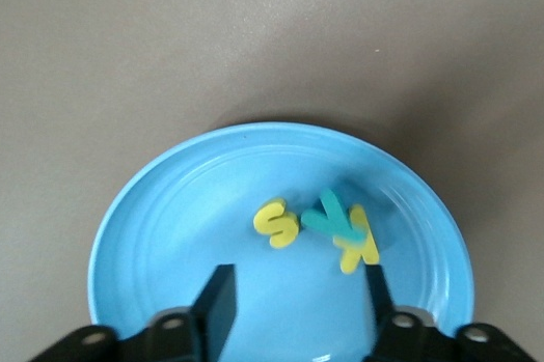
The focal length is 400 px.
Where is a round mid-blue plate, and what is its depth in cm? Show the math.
Position in the image: (179, 222)
Edges: (92, 249), (465, 249)
Span in pixels = 465 - 92 = 373 px
Actual span ~ 18.4 cm
Distance from the camera = focal length * actual span / span in pixels = 400 * 18.4 / 373 = 19.7 cm
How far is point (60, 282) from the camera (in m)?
0.23
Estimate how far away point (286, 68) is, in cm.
20.4
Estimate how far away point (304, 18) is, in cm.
19.8
